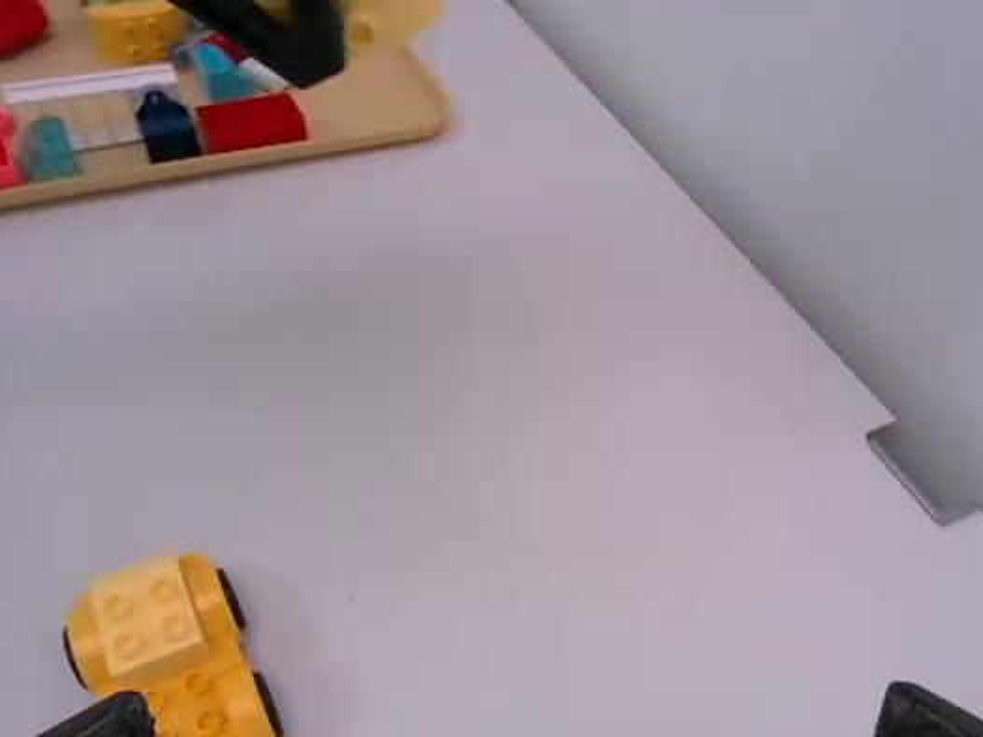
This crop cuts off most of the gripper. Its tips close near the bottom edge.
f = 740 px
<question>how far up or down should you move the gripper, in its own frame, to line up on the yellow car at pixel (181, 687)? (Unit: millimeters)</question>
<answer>down by 118 millimetres</answer>
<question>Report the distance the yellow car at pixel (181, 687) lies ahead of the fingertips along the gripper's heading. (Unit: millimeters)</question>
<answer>~133 millimetres</answer>
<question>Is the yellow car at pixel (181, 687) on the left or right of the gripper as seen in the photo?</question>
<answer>left</answer>
